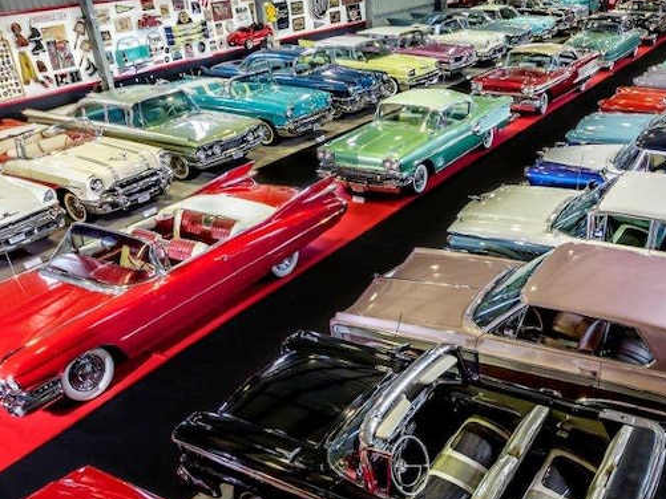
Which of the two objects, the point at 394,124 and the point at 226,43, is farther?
the point at 226,43

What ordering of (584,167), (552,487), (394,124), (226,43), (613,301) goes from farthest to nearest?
(226,43), (394,124), (584,167), (613,301), (552,487)

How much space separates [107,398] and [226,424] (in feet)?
7.66

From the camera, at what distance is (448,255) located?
625 centimetres

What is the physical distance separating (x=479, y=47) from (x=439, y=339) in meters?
14.8

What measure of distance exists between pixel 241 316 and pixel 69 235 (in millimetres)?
1984

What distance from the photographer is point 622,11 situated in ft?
74.4

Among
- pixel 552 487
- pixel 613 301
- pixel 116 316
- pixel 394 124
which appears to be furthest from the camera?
pixel 394 124

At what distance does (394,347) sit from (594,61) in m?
13.4

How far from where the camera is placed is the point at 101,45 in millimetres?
15807

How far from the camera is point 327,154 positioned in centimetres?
972

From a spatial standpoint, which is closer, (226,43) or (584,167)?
(584,167)

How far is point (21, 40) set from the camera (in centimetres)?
1455

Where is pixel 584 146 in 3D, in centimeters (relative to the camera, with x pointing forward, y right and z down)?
(898, 367, -149)

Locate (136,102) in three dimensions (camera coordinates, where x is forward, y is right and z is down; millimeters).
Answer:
(11283, -3448, -2560)

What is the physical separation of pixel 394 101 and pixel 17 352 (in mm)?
7178

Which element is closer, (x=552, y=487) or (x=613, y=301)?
(x=552, y=487)

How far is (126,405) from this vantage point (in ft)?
19.1

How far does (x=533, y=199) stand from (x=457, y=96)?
404cm

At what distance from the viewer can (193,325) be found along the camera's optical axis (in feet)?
23.1

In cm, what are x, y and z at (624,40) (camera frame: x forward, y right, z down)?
(1714, 803, -573)

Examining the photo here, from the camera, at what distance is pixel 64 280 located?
617 centimetres

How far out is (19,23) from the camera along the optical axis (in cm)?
1448
